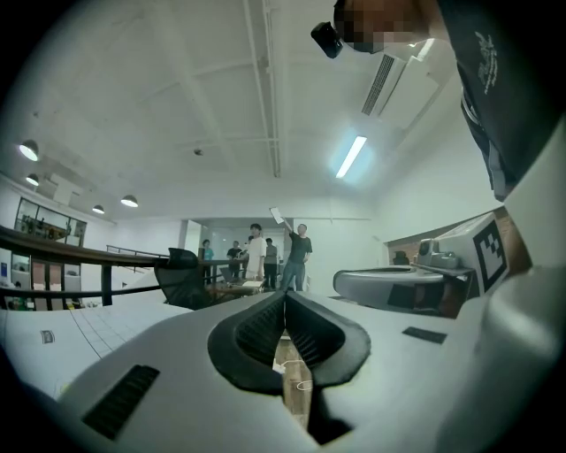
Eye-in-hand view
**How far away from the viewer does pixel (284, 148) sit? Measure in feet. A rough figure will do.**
about 9 ft

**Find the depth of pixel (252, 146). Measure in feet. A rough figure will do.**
about 9 ft

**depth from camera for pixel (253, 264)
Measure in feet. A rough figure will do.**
about 7 ft

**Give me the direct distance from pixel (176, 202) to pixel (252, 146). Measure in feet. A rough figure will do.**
about 10 ft

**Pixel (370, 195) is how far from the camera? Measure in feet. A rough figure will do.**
about 12 ft

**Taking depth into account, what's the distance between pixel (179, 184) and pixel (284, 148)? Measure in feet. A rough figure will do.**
about 12 ft

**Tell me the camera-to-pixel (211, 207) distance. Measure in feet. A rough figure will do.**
about 12 ft

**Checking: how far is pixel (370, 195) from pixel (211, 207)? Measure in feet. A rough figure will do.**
about 16 ft

